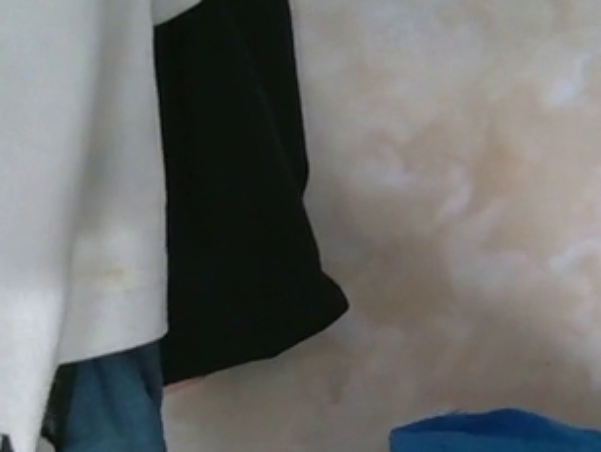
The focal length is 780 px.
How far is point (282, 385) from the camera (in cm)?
28.1
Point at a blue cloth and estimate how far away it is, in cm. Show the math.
Location: (115, 425)
Opposite edges: (69, 405), (160, 405)
Size in pixels = 160 - 69 = 91 px
Actual size ≈ 2.4 cm
Depth = focal length × actual size / size in pixels = 780 × 2.4 / 91 = 20.6 cm
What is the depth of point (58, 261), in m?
0.181
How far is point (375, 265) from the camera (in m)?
0.287
